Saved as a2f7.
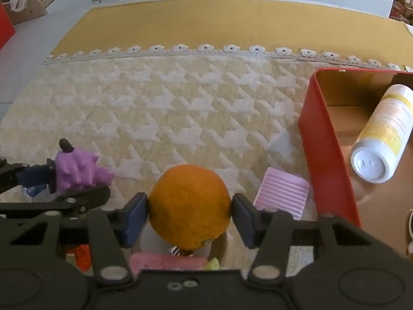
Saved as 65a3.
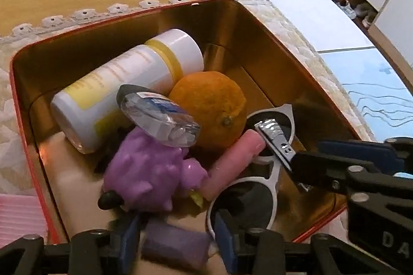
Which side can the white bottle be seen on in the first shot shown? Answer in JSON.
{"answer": "right"}
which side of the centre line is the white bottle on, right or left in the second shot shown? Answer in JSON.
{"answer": "left"}
